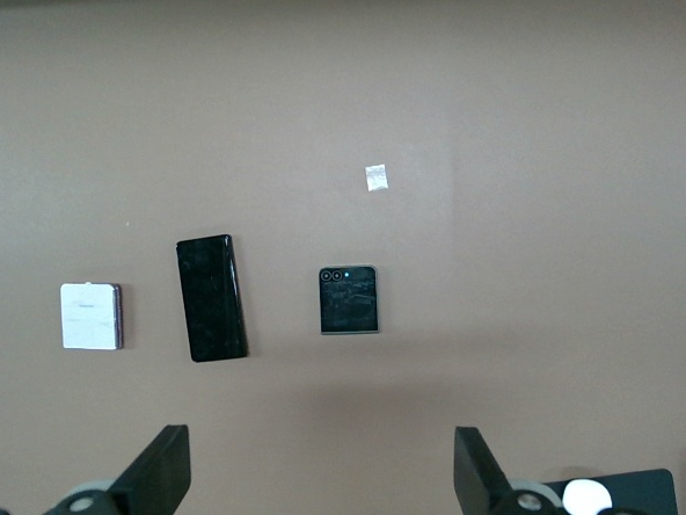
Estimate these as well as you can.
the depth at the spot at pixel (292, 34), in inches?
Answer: 21.8 in
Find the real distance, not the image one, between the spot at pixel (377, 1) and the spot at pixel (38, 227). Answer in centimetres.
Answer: 52.2 cm
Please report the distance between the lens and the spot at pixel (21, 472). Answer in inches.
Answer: 24.2 in
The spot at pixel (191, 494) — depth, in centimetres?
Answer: 59.1 cm
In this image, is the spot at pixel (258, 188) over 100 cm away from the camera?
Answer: nope
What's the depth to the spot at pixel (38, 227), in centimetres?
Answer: 59.8 cm
